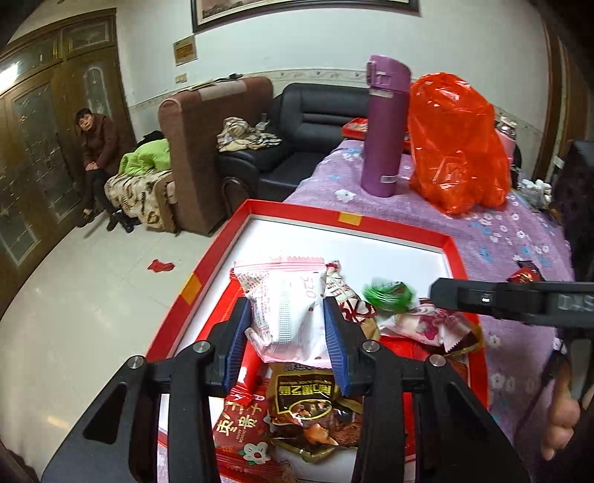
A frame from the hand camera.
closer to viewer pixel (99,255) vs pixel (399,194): pixel (399,194)
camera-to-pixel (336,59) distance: 124.7 centimetres
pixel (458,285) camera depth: 10.0 centimetres
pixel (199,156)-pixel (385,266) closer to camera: pixel (385,266)
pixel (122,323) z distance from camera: 99.9 centimetres
